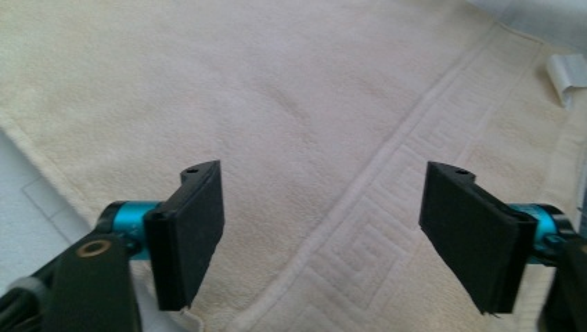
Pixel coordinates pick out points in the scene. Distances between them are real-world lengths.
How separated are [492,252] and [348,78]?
0.171m

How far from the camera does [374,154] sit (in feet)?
0.599

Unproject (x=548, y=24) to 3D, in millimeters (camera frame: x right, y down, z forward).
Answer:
(259, -144, 303)

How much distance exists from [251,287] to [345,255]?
0.154ft

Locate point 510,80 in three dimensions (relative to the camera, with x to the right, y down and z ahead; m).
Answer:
(0.176, -0.069, 0.242)

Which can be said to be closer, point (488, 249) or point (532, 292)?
point (488, 249)

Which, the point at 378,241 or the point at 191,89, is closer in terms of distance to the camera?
the point at 378,241

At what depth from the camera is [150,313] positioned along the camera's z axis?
0.116 metres

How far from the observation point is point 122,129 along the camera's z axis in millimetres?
171

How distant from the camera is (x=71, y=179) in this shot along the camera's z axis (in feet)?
0.493

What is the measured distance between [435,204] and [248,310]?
87 millimetres

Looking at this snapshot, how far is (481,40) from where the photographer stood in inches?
10.69

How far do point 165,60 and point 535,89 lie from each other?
11.22 inches

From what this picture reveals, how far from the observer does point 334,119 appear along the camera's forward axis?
0.639ft

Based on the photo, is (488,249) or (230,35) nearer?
(488,249)

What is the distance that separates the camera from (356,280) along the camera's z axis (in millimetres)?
139

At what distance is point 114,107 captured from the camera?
0.588 ft
